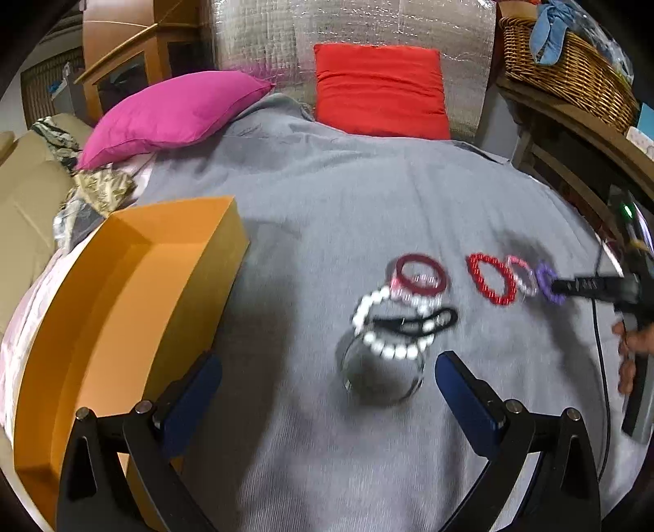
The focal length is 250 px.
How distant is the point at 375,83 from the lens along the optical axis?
0.55 metres

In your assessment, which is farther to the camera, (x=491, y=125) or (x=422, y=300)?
(x=491, y=125)

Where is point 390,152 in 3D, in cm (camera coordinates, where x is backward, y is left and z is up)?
(-42.7, -12.2, 24.6)

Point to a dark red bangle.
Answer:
(421, 274)

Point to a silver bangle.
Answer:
(382, 379)

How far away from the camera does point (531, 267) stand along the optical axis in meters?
0.23

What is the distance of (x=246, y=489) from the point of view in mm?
118

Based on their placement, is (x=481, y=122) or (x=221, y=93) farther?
(x=481, y=122)

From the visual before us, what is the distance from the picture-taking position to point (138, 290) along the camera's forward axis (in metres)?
0.22

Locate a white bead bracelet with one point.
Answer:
(393, 327)

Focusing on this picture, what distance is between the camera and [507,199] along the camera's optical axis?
33.2 centimetres

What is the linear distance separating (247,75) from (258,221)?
46.2cm

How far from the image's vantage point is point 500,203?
0.32 metres

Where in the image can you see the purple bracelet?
[546,282]

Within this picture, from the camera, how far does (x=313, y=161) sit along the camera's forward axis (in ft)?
1.31

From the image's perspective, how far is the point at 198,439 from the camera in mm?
140

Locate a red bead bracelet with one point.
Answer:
[491, 280]

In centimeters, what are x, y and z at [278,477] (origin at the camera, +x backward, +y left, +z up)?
(-12.5, 3.1, -12.9)

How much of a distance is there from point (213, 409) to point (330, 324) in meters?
0.12

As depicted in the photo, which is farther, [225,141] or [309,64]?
[309,64]

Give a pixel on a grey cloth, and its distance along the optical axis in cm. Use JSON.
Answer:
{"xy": [368, 205], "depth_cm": 30.4}

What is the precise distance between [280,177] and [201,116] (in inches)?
6.91

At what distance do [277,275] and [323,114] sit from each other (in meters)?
0.57
